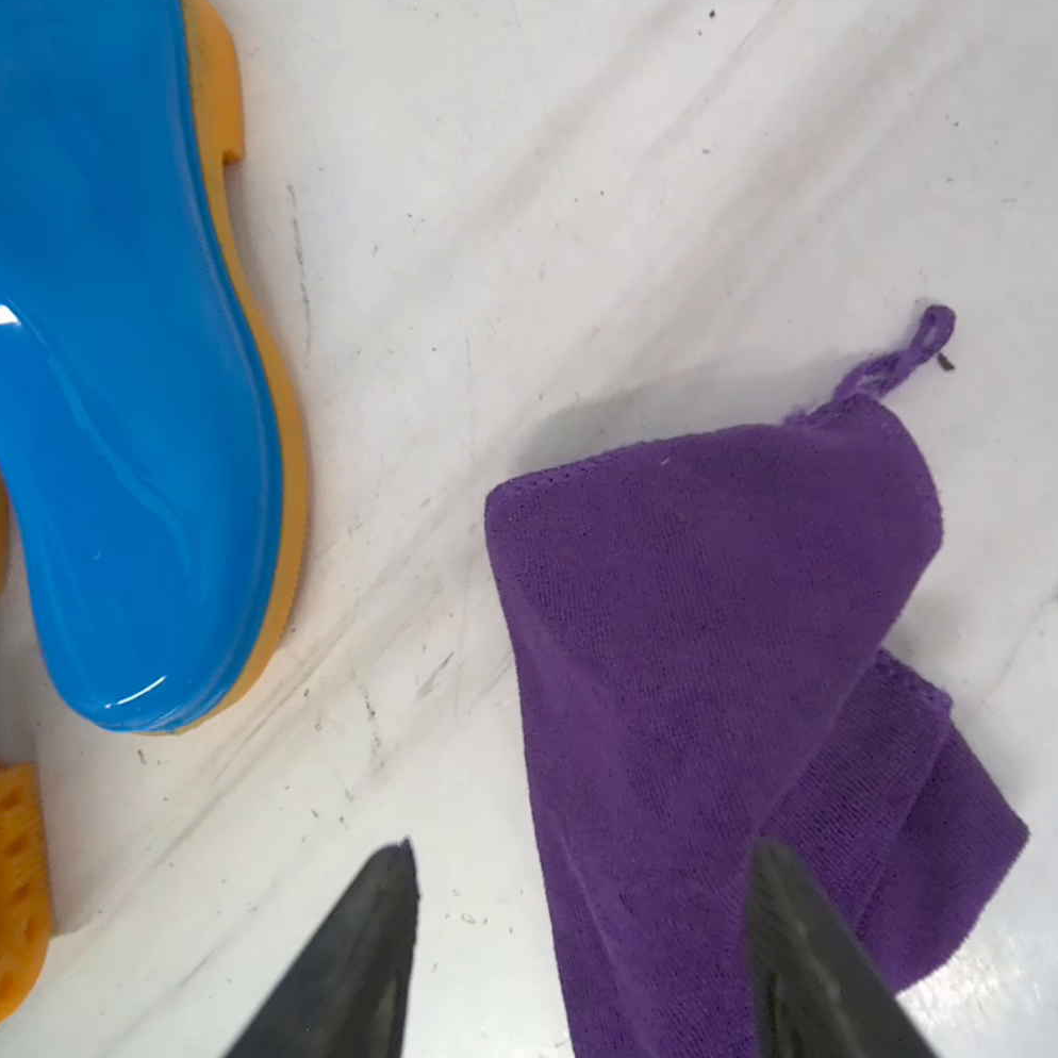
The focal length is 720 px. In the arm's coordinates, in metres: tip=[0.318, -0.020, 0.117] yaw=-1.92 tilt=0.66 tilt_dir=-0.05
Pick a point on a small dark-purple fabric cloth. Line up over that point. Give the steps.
Small dark-purple fabric cloth: pixel (705, 565)
Going straight down, the gripper lands at: (652, 775)
Error right in the image: about 0.013 m
Error up in the image: about 0.043 m
Image right, in the arm's axes = (cos(yaw), sin(yaw)) = (cos(-1.92), sin(-1.92)) = (-0.342, -0.940)
Image up, in the arm's axes = (-sin(yaw), cos(yaw)) = (0.940, -0.342)
Move = error right * image right + error up * image up = 0.013 * (-0.342, -0.940) + 0.043 * (0.940, -0.342) = (0.036, -0.027) m
Target = tip + move = (0.318, -0.020) + (0.036, -0.027) = (0.354, -0.047) m
Length of the move = sqrt(0.036^2 + (-0.027)^2) = 0.045 m
Lined up already (within 0.02 m)? 0.045 >= 0.02, so no
